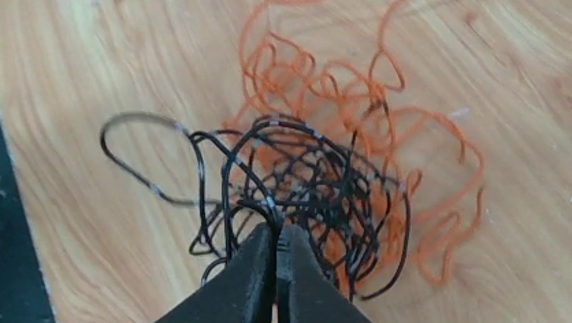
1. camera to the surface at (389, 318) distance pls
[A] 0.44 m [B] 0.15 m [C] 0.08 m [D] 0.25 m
D
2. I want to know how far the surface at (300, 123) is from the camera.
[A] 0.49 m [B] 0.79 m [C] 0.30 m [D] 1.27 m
C
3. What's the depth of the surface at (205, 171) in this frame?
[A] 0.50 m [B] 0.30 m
B
